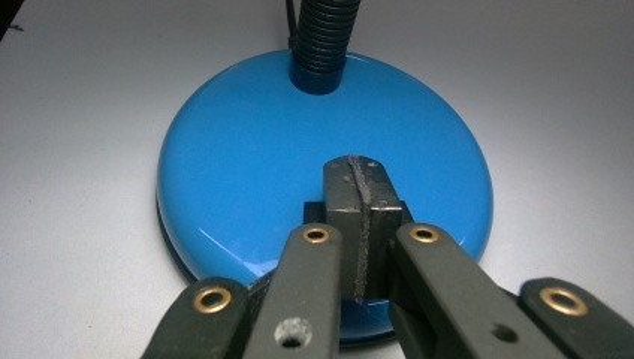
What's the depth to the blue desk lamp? approximately 4.7in
